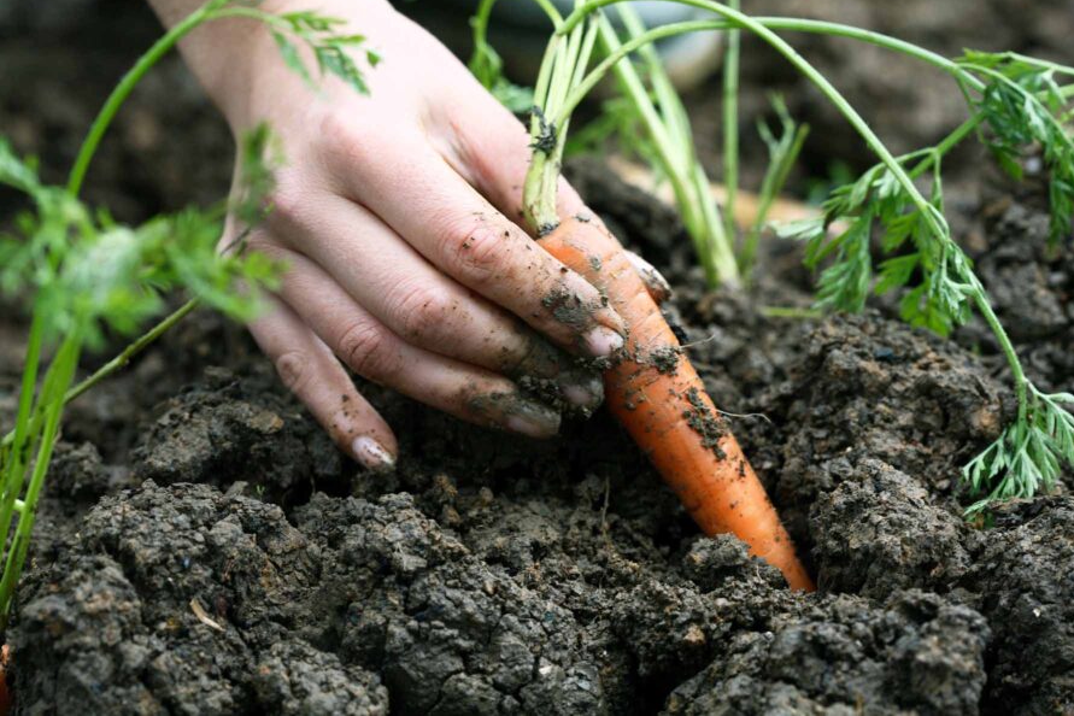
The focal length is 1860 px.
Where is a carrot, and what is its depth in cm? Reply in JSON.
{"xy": [673, 406], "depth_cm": 58.1}
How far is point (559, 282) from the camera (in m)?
0.54
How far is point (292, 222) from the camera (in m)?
0.56
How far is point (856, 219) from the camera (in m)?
0.60
